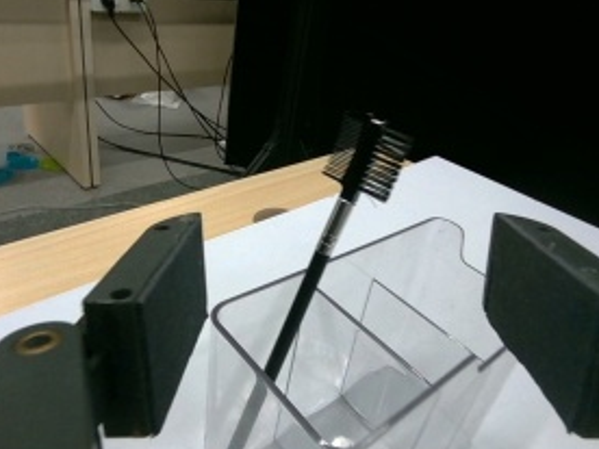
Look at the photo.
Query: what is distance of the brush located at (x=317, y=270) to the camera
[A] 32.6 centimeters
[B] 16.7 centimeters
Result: B
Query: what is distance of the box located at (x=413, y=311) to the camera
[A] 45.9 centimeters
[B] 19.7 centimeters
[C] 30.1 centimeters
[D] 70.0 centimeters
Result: B
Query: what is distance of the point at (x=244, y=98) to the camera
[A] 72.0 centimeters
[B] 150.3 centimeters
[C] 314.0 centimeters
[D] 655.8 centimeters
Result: B
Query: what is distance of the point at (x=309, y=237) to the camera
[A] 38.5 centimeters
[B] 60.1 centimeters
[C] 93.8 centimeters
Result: A
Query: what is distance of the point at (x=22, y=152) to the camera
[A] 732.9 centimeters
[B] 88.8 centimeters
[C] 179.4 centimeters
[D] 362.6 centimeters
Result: C
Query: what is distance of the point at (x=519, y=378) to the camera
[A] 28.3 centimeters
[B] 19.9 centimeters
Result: A
